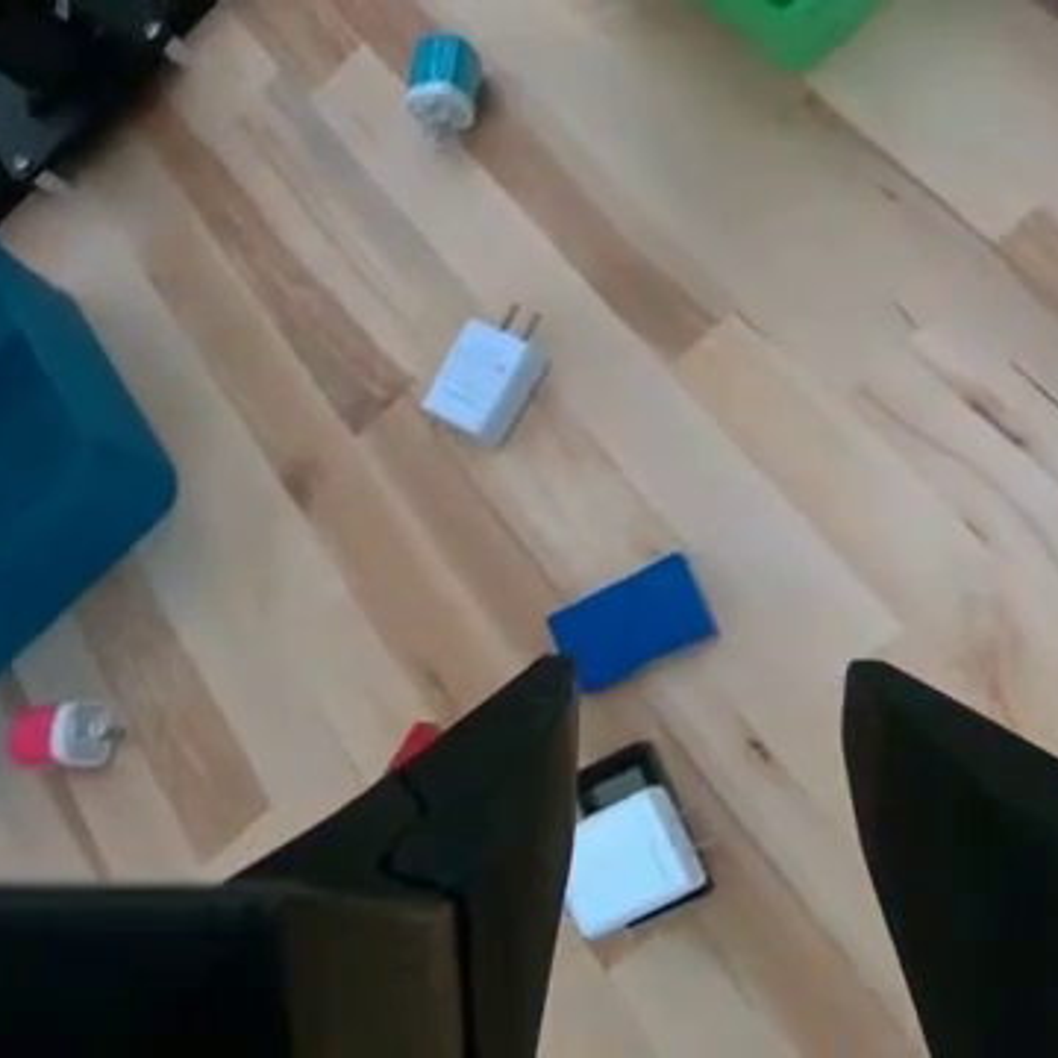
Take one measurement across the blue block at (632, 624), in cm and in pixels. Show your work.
True size ≈ 3.4 cm
Opposite edges: (613, 586), (651, 662)
Apparent size = √((651 - 613)² + (662 - 586)²) = 85 px
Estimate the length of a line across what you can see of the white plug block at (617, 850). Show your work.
True size ≈ 3.8 cm
Opposite edges: (598, 812), (648, 912)
Apparent size = √((648 - 598)² + (912 - 812)²) = 112 px
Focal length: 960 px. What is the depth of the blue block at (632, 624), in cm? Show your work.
Depth = focal length × true size / apparent size = 960 × 3.4 / 85 = 38.4 cm
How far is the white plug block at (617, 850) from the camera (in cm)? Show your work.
Depth = focal length × true size / apparent size = 960 × 3.8 / 112 = 32.6 cm
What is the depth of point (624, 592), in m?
0.386
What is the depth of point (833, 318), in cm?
40.2
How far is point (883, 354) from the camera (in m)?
0.392
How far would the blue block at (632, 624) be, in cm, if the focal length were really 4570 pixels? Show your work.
Depth = focal length × true size / apparent size = 4570 × 3.4 / 85 = 182.8 cm
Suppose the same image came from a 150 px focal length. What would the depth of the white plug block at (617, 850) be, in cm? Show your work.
Depth = focal length × true size / apparent size = 150 × 3.8 / 112 = 5.1 cm
